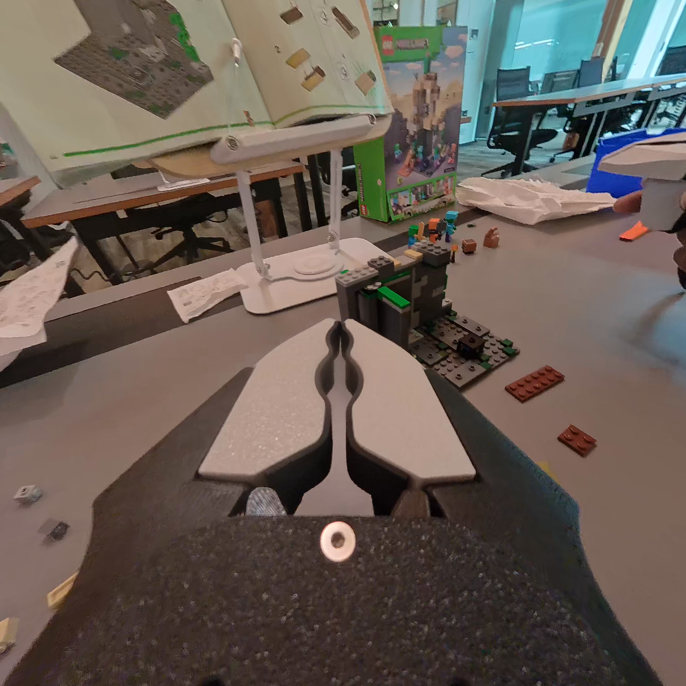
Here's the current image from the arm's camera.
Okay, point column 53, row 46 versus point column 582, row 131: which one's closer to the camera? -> Point column 53, row 46 is closer to the camera.
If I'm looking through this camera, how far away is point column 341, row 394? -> Roughly 9.7 inches.
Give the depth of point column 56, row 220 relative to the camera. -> 45.9 inches or so.
